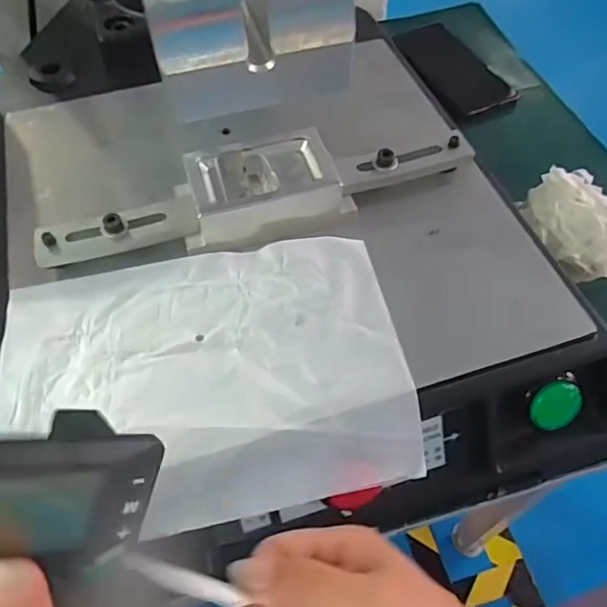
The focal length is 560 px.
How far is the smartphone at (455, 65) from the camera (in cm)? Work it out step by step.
Edge pixels: (403, 32), (491, 110)
Physical size parallel to the image plane ~ 13.7 cm
Size in the image = sqrt((491 - 403)**2 + (110 - 32)**2) = 118 px
Depth = focal length * physical size / size in the image = 560 * 13.7 / 118 = 65.0 cm
